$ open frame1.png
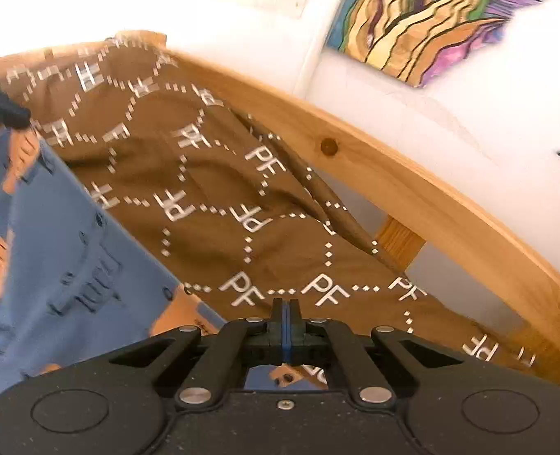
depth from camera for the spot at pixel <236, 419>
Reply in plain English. Approximately 0.049 m.
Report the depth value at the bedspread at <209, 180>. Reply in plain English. I'd say 0.288 m.
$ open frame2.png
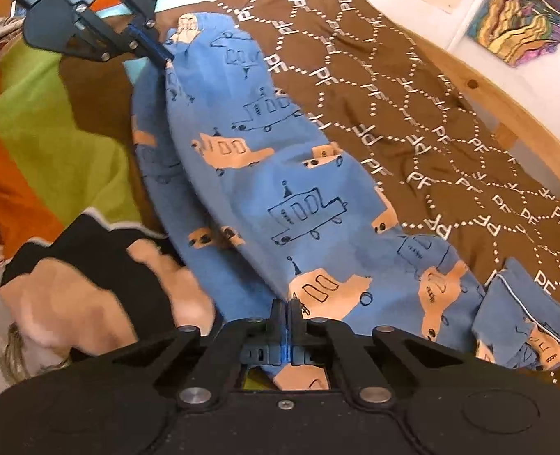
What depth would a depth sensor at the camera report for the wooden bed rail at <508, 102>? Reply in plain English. About 0.433 m from the camera.
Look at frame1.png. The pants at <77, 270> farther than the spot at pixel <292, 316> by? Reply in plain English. Something like 0.108 m.
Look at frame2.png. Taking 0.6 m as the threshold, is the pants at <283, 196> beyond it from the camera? no
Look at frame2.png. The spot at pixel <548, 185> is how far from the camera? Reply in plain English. Estimated at 0.418 m.
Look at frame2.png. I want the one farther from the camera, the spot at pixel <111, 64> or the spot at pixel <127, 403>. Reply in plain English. It would be the spot at pixel <111, 64>.
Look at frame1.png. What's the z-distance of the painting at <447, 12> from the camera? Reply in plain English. Roughly 0.235 m from the viewpoint.
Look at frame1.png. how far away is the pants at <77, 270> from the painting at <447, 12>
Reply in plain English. ~0.447 m
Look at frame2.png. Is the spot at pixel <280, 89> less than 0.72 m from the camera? yes
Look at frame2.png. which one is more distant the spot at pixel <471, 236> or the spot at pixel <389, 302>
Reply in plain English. The more distant is the spot at pixel <471, 236>.
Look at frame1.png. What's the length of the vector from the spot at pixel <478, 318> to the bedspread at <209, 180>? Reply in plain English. Around 0.309 m, point to point.
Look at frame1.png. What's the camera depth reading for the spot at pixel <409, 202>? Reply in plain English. About 0.279 m.
